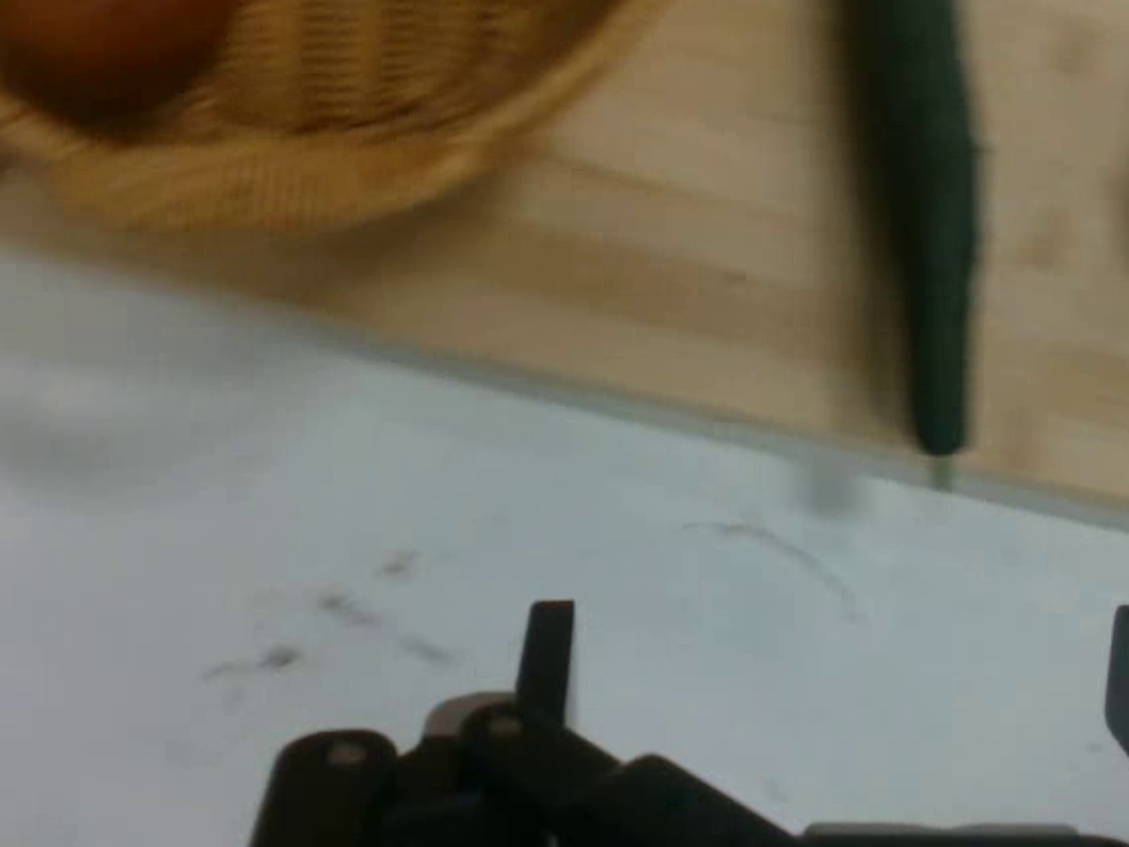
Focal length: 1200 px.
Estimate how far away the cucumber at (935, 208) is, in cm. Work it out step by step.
Real size ~ 3.0 cm
Edges: (883, 216), (980, 203)
Size in the image = sqrt((980 - 883)**2 + (216 - 203)**2) = 98 px
Depth = focal length * real size / size in the image = 1200 * 3.0 / 98 = 36.7 cm
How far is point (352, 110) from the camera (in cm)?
37.4
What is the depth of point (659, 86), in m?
0.41
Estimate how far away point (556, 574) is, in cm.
37.7
